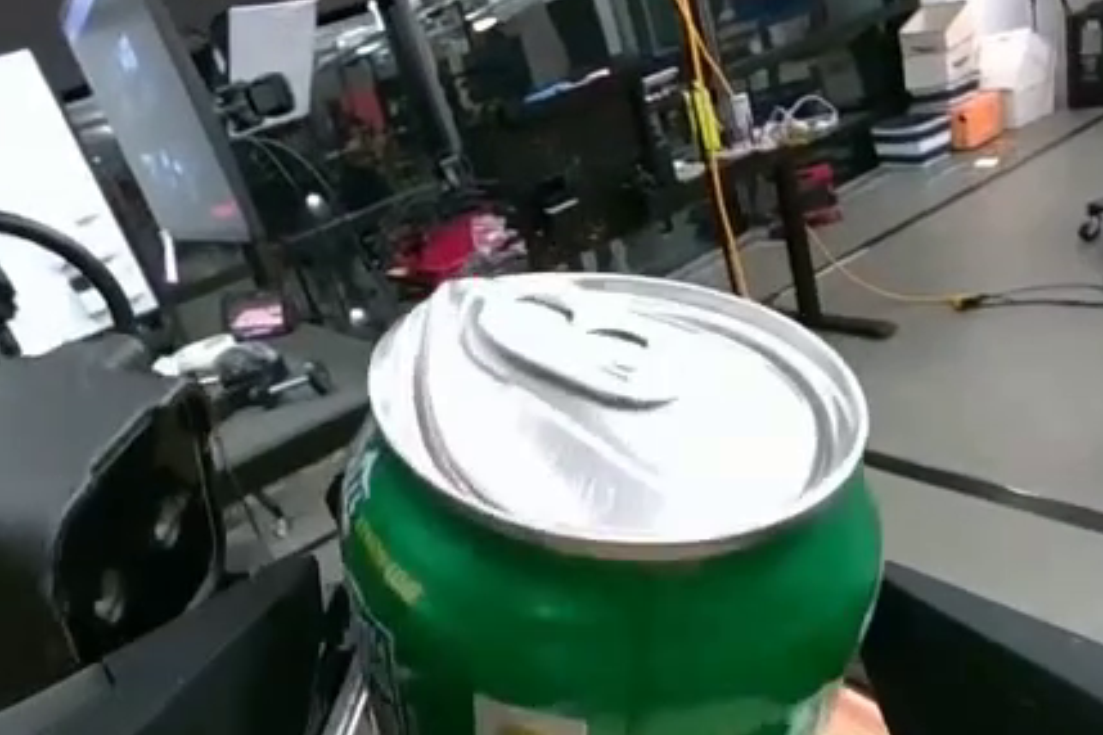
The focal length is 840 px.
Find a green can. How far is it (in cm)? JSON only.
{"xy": [613, 525], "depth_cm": 7.7}
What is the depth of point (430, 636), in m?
0.080
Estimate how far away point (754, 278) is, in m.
3.952
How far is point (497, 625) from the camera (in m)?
0.077
